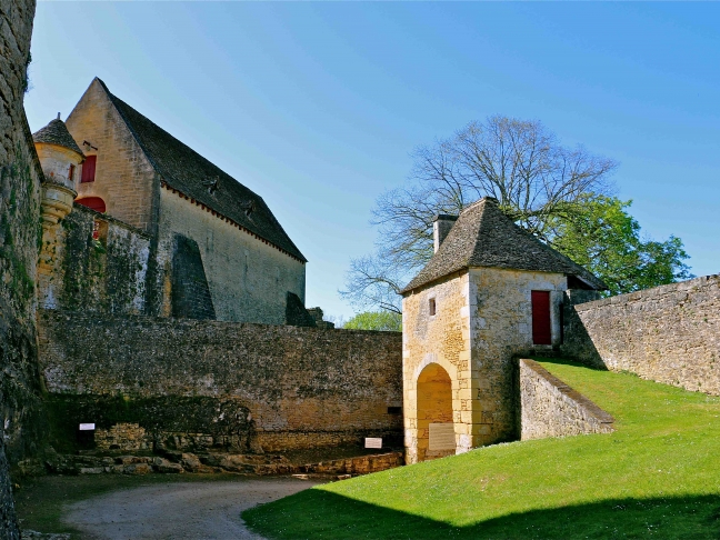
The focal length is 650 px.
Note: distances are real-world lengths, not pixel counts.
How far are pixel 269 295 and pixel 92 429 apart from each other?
15.3 meters

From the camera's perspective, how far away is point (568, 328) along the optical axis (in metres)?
16.2

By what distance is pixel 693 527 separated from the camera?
5753 millimetres

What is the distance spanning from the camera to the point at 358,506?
33.5ft

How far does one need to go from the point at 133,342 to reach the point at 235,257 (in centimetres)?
1094

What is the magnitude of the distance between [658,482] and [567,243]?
1939 centimetres

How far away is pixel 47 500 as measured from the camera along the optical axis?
11.0 meters

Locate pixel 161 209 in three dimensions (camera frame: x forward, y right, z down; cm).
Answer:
(2275, -697, -213)

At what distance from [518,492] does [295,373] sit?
36.7 ft

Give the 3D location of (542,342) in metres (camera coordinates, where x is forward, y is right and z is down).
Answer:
(16.13, 4.51, 1.80)

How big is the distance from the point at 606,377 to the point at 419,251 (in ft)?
50.7

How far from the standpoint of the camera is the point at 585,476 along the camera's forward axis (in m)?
8.17

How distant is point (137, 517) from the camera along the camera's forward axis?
33.4 ft

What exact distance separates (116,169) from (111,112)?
2.44 meters

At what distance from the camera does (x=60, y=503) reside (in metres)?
10.9

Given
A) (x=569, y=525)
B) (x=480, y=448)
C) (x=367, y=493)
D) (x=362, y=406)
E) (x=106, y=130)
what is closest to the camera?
(x=569, y=525)

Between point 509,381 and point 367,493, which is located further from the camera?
point 509,381

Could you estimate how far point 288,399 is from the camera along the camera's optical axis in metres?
18.6

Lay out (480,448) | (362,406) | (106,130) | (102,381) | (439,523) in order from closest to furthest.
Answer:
(439,523), (480,448), (102,381), (362,406), (106,130)

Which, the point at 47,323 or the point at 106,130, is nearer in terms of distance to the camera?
the point at 47,323

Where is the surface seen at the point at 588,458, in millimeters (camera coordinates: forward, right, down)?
(8971, 3129, 2582)

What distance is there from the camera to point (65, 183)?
15.3m
